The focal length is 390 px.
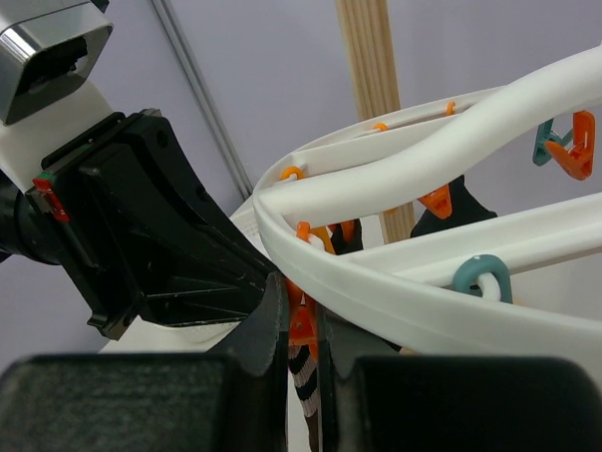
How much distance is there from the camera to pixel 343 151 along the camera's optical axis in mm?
237

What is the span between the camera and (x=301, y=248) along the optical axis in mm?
113

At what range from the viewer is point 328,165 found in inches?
9.30

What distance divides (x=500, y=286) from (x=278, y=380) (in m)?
0.054

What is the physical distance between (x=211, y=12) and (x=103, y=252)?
0.740 metres

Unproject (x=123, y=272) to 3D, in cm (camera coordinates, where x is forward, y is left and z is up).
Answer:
(18.8, 8.5, -2.3)

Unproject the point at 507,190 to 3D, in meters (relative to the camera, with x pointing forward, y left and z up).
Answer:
(0.671, -0.361, 0.063)

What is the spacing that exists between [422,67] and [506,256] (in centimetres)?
60.2

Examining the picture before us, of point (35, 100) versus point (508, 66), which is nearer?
point (35, 100)

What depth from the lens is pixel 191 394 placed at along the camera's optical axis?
3.6 cm

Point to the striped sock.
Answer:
[305,374]

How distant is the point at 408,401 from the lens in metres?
0.031

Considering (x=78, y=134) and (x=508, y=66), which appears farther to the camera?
(x=508, y=66)

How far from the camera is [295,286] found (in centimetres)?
12.9

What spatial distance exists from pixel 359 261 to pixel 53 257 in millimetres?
168

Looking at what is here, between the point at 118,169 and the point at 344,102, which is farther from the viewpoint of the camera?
the point at 344,102

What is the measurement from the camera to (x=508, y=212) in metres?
0.696

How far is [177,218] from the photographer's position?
179 millimetres
